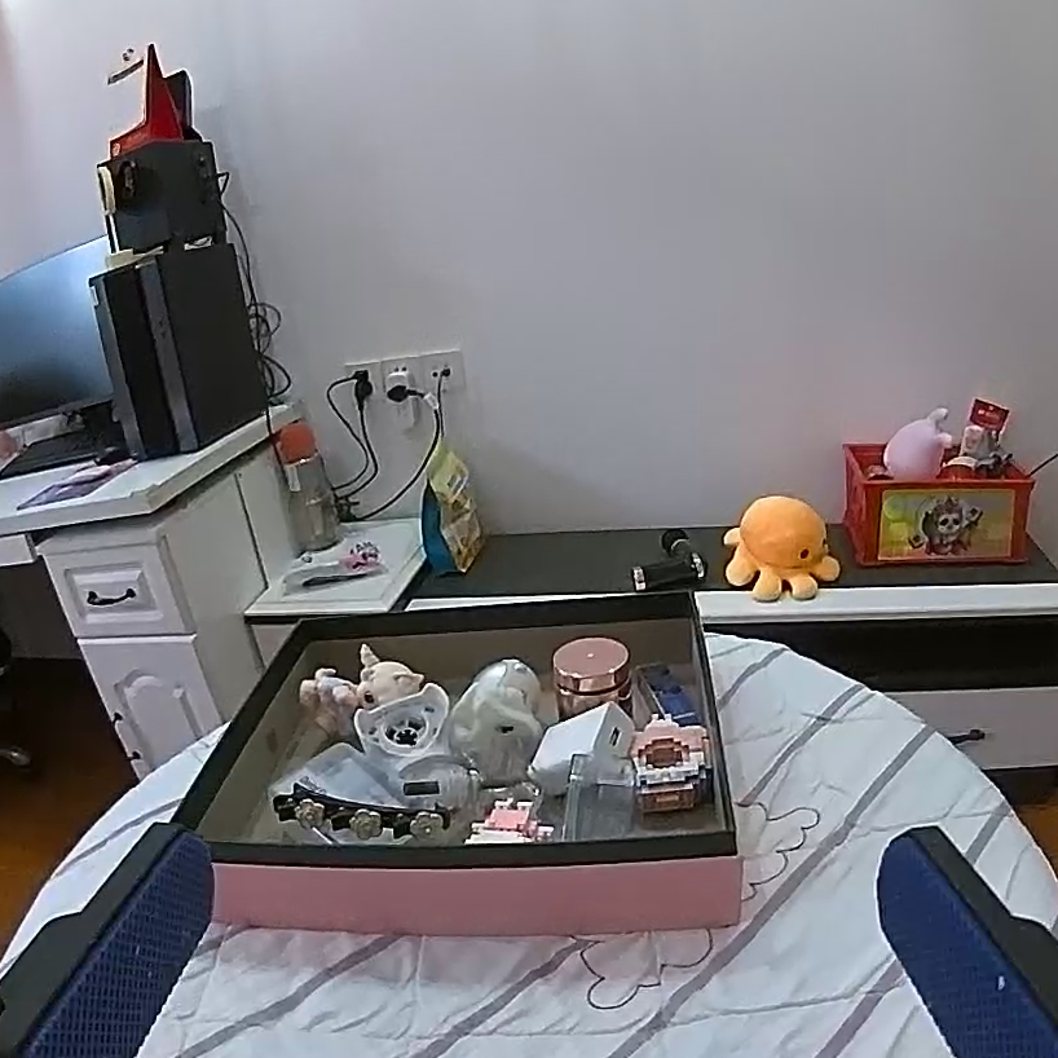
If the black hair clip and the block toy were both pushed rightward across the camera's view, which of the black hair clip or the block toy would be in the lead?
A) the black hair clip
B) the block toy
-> B)
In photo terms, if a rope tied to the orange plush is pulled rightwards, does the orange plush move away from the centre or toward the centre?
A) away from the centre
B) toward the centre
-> A)
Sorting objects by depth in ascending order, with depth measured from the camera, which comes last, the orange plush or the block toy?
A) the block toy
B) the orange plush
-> B)
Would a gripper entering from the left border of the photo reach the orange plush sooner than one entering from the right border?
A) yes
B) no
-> B)
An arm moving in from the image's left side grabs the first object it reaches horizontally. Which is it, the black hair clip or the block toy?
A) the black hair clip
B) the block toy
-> A)
